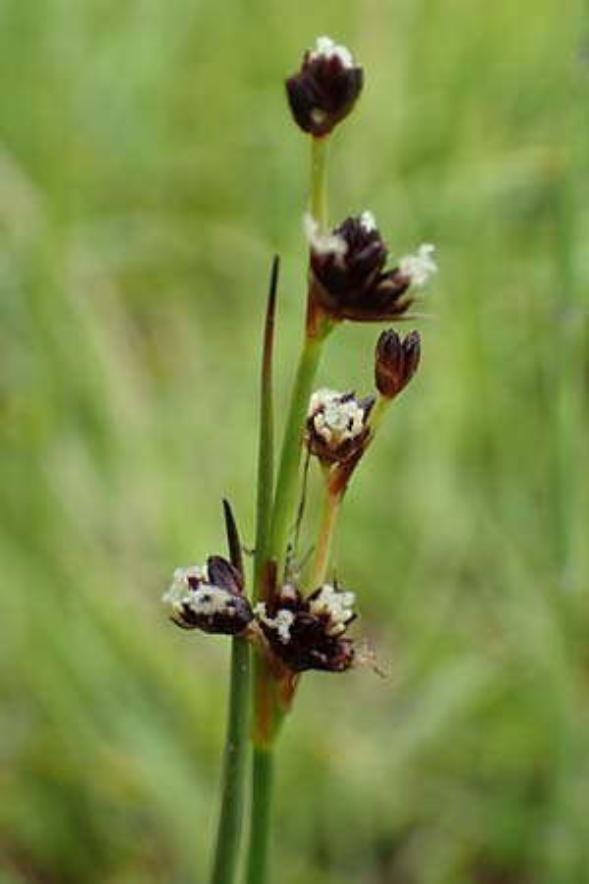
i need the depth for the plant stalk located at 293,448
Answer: 14.4 centimetres
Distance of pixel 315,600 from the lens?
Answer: 14.6 centimetres
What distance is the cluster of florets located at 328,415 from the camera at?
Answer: 14.7 centimetres
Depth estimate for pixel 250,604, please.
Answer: 14.7 centimetres
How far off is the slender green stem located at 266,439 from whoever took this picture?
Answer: 14.6 centimetres
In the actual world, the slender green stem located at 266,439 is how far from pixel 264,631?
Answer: 1.2 centimetres
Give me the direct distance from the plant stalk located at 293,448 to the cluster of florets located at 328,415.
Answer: 0.4 centimetres
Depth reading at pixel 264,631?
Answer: 14.6 centimetres
